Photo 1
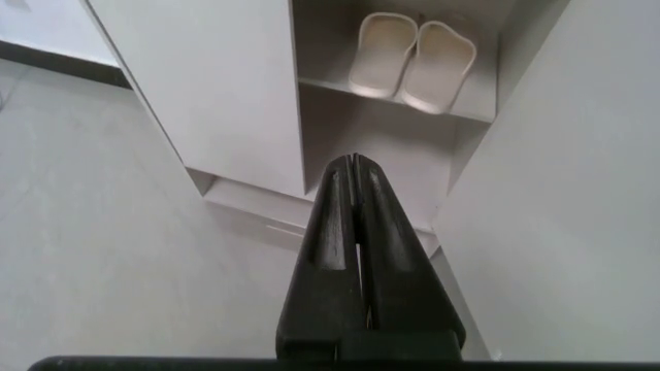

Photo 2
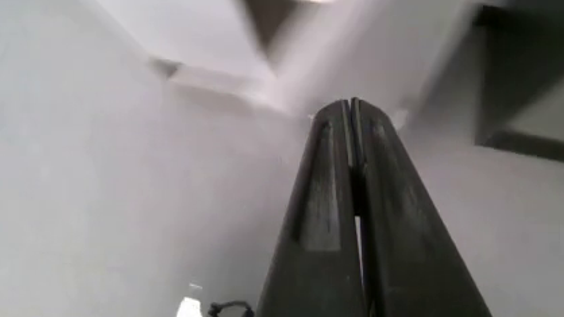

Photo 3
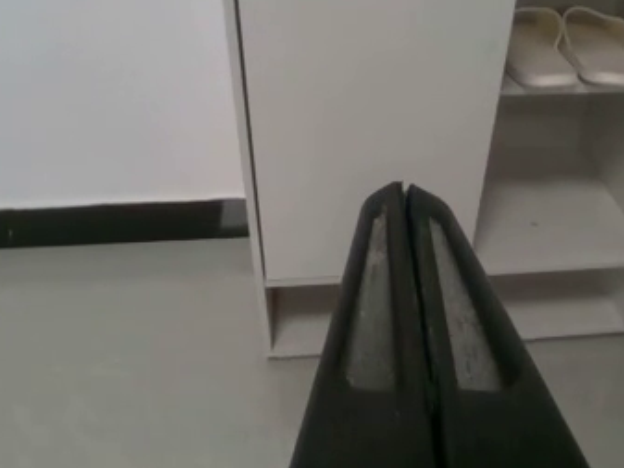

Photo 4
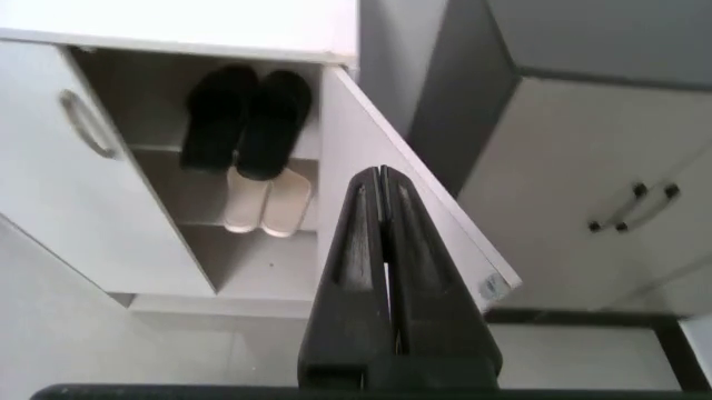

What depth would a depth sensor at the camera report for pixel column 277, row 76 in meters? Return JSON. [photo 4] {"result_m": 0.606}
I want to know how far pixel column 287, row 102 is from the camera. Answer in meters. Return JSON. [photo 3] {"result_m": 0.517}
